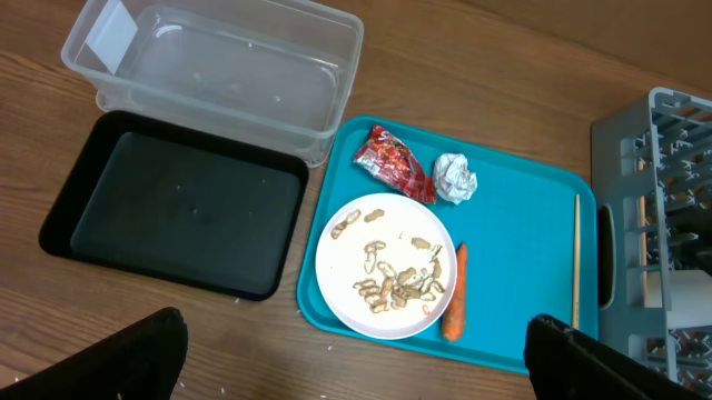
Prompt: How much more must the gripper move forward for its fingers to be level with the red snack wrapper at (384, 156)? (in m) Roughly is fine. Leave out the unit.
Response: 0.41

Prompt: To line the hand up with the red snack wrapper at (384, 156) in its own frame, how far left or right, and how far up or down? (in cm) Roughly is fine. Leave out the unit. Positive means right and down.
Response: [4, 10]

